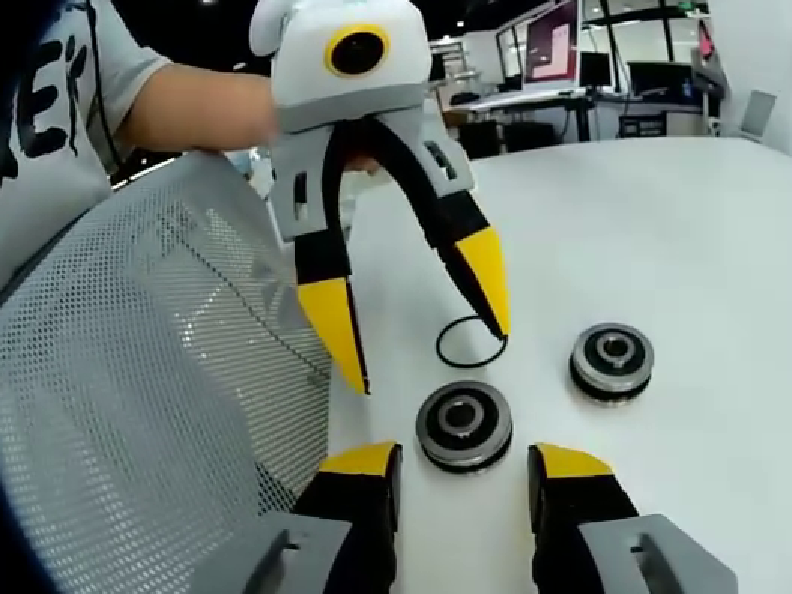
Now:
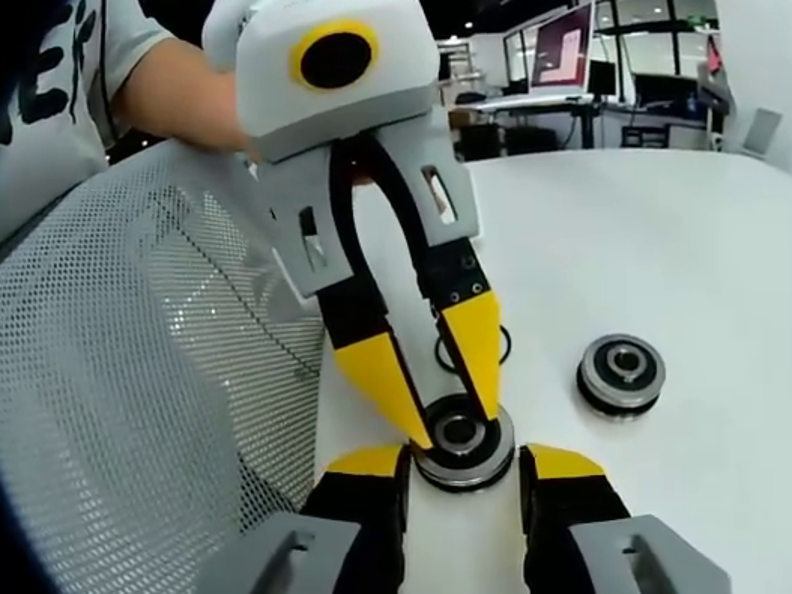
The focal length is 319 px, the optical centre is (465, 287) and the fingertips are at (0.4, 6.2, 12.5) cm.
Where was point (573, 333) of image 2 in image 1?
[565, 321]
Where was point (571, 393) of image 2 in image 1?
[564, 381]
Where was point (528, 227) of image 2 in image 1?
[524, 222]
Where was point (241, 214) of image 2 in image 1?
[247, 227]
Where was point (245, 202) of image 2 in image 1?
[251, 216]
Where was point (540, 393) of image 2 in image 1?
[534, 382]
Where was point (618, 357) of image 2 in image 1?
[607, 344]
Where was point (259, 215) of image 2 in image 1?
[265, 227]
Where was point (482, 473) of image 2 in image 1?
[483, 452]
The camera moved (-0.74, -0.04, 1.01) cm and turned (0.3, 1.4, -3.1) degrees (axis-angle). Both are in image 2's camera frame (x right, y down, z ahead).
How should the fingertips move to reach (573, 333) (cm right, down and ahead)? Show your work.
Same point in image 1: (565, 321)
Lens distortion: small
Without the rotation = (565, 321) rotated by (-0.3, -1.4, 3.1) degrees = (555, 328)
Shift in x = 555 - 573 = -18 px
Pixels from centre = 555 - 465 = 90 px
Depth = (focal length * move right - pixels from centre * move ahead) / shift = (319 * (-0.74) - 90 * 1.01) / (-18) = (-236.06 - 90.9) / (-18) = -326.96 / (-18) = 18.2 cm
Right of the camera: about 6.5 cm
Down from the camera: about 2.7 cm
Offset = (right, down, depth) - fingertips = (6.5, 2.7, 18.2) - (0.4, 6.2, 12.5) = (6.1, -3.5, 5.7) cm
If I closed now, would that point be between the fingertips? no
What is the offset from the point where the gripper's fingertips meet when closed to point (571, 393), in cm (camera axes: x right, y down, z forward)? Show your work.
Same point in image 1: (564, 381)
Lens distortion: too large to triangulate
Depth: about 14.5 cm
Right of the camera: about 5.2 cm
Down from the camera: about 5.2 cm
Offset = (right, down, depth) - fingertips = (5.2, 5.2, 14.5) - (0.4, 6.2, 12.5) = (4.8, -1.0, 2.0) cm
If I closed now, would that point be between the fingertips? no
